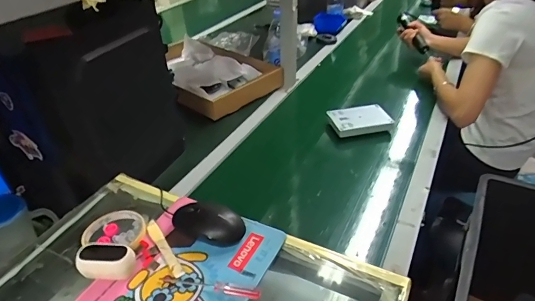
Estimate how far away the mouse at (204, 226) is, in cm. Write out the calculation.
Opposite edges: (174, 212), (244, 235)
Physical span ≈ 10.5 cm
Span in the image = sqrt((244 - 174)^2 + (235 - 212)^2) = 74 px
Focal length ≈ 390 px
Depth = focal length * physical span / span in the image = 390 * 10.5 / 74 = 55.3 cm
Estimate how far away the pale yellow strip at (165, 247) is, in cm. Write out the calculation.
Opposite edges: (149, 221), (180, 276)
Physical span ≈ 8.7 cm
Span in the image = sqrt((180 - 149)^2 + (276 - 221)^2) = 63 px
Depth = focal length * physical span / span in the image = 390 * 8.7 / 63 = 53.9 cm
